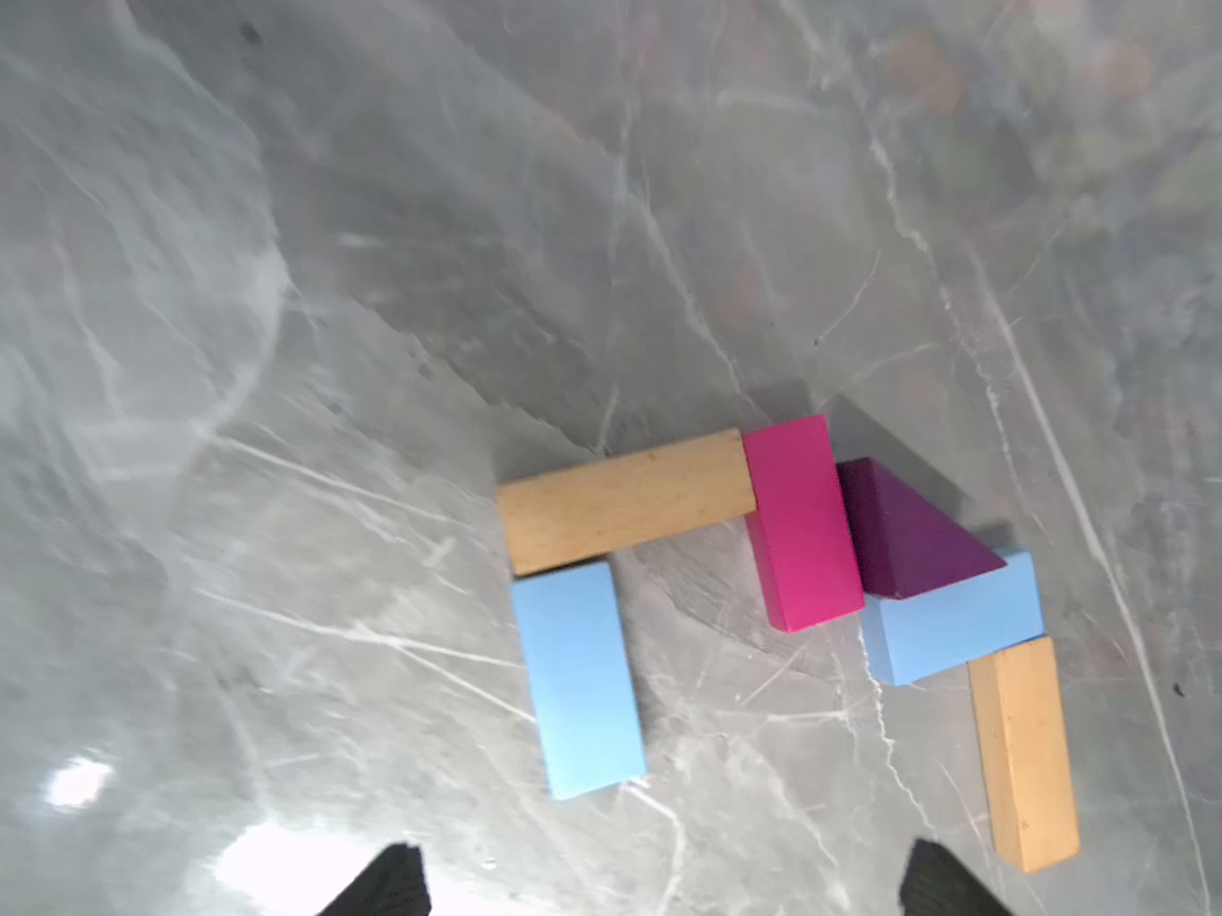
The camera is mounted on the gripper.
The range from the camera to the light blue block located at (x=563, y=602) is 17.3 cm.
The span of the light blue block located at (x=563, y=602) along its longest direction is 6.0 cm.
The width of the light blue block located at (x=563, y=602) is 2.8 cm.
